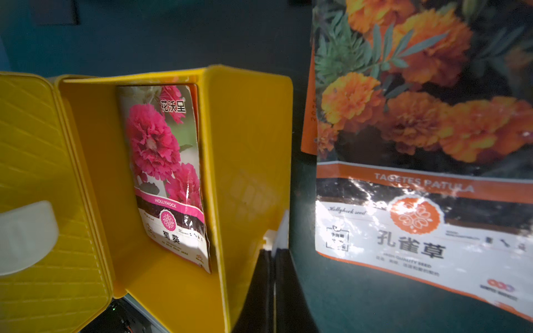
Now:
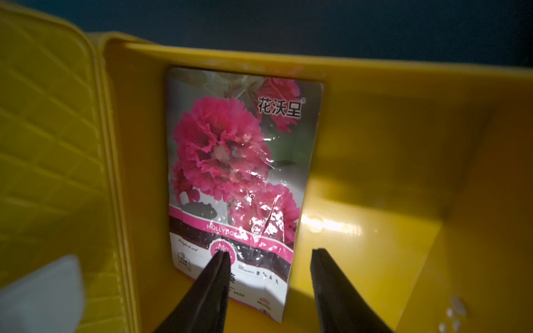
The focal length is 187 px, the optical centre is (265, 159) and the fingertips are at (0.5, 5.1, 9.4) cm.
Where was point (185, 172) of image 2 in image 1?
[135, 161]
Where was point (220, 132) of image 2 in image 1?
[146, 128]
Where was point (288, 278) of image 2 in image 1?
[207, 236]
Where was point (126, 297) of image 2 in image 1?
[95, 241]
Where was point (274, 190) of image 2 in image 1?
[186, 168]
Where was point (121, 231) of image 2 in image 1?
[85, 195]
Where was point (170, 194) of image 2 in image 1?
[133, 178]
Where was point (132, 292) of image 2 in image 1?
[99, 238]
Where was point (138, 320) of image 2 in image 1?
[107, 261]
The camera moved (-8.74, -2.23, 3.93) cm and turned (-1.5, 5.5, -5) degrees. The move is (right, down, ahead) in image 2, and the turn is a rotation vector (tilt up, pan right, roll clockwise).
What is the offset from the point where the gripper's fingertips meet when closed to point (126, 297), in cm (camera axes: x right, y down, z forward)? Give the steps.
In image 1: (95, 241)
Lens distortion: small
Without the rotation = (95, 241) rotated by (1.5, -5.5, 5) degrees = (54, 226)
Parallax in x = 54 - 126 = -72 px
Pixels from centre = 54 - 265 = -211 px
Depth = (focal length · move right - pixels from centre · move ahead) / parallax = (187 · (-8.74) - (-211) · 3.93) / (-72) = (-1634.38 - (-829.23)) / (-72) = -805.15 / (-72) = 11.2 cm
Right of the camera ≈ -8.4 cm
Down from the camera ≈ 7.8 cm
From the fingertips = (right, down, depth) - fingertips = (-8.4, 7.8, 11.2) - (0.5, 5.1, 9.4) = (-8.9, 2.7, 1.8) cm
Would closing now pinch that exact spot? no
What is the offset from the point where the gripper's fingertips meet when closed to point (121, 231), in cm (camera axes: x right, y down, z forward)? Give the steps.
In image 1: (85, 195)
Lens distortion: small
Without the rotation = (85, 195) rotated by (1.5, -5.5, 5) degrees = (45, 175)
Parallax in x = 45 - 121 = -76 px
Pixels from centre = 45 - 265 = -220 px
Depth = (focal length · move right - pixels from centre · move ahead) / parallax = (187 · (-8.74) - (-220) · 3.93) / (-76) = (-1634.38 - (-864.6)) / (-76) = -769.78 / (-76) = 10.1 cm
Right of the camera ≈ -7.8 cm
Down from the camera ≈ 3.6 cm
From the fingertips = (right, down, depth) - fingertips = (-7.8, 3.6, 10.1) - (0.5, 5.1, 9.4) = (-8.3, -1.5, 0.7) cm
Would closing now pinch that exact spot? no
